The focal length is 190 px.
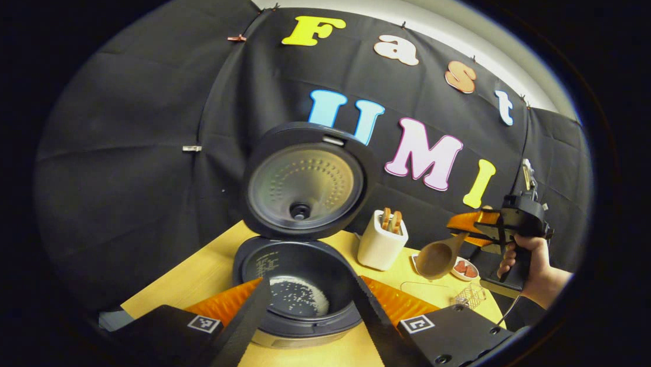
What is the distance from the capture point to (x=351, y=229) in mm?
863

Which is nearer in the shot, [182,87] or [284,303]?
[284,303]

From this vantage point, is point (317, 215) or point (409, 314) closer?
point (409, 314)

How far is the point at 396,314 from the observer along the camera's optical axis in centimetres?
7.4

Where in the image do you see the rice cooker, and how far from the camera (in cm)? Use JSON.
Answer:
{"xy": [295, 285], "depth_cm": 36.4}

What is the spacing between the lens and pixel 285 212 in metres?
0.352

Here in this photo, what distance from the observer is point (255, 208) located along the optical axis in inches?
12.58

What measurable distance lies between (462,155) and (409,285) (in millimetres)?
741

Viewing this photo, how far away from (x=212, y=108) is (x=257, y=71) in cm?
31.0

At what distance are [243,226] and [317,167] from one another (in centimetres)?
48.0

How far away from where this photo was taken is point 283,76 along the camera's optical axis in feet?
2.492

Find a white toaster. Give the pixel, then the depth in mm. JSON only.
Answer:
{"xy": [380, 244], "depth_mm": 541}

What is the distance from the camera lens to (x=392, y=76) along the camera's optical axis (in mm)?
728

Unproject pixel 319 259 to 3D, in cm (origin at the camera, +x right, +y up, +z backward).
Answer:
(-1.1, -18.3, -37.1)

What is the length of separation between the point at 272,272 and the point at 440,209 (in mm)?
849

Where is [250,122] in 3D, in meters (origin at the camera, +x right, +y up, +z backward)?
(-0.346, 0.333, -0.794)

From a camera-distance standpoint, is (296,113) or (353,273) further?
(296,113)

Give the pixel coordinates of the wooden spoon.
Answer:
(436, 260)

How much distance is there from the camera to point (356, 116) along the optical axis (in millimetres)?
781

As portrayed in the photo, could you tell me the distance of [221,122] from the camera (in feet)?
2.585
